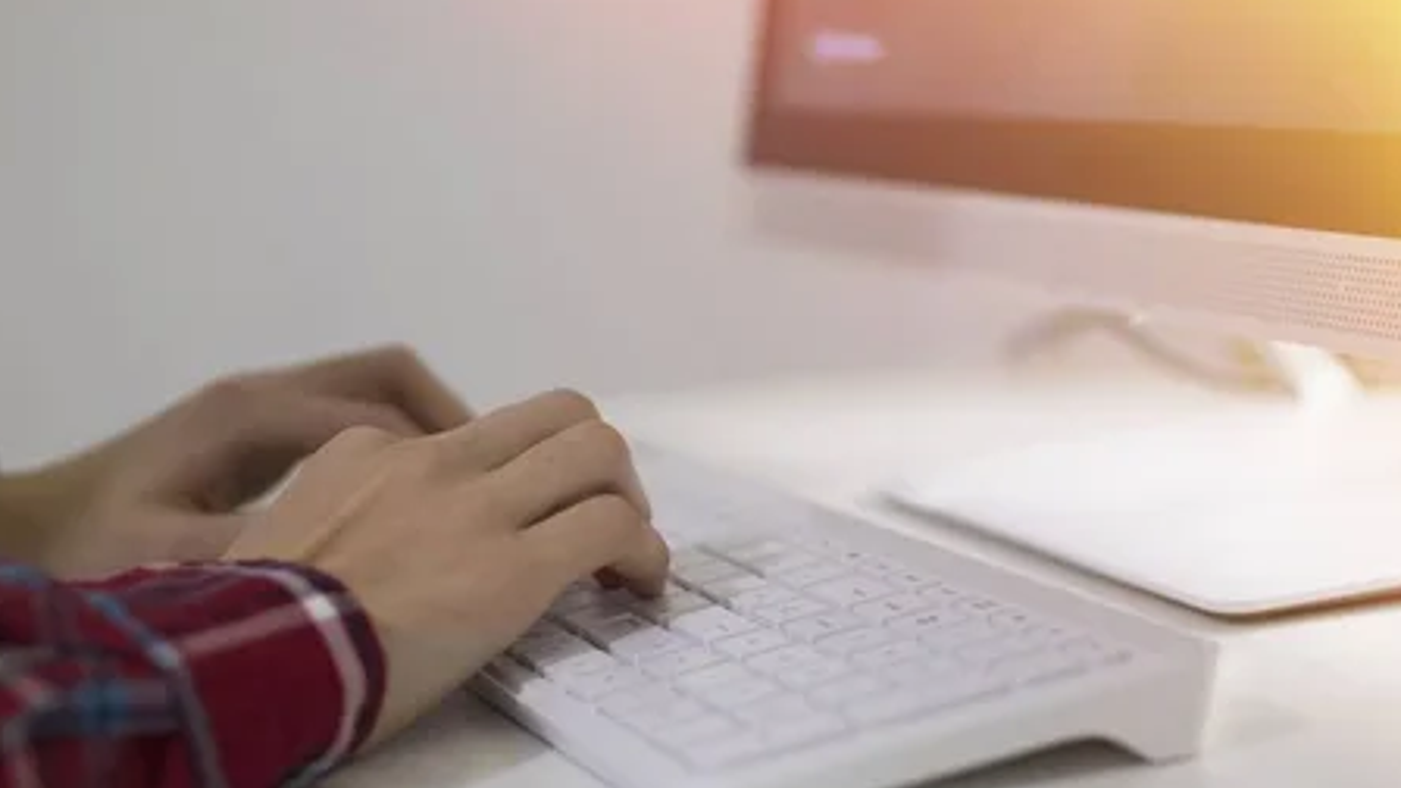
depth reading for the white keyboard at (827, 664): 0.62 meters.
